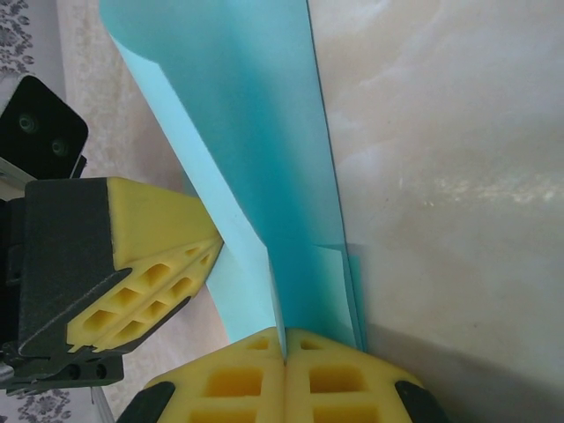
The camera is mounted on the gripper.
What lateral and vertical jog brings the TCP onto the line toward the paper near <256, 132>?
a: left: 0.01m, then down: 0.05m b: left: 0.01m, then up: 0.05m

b

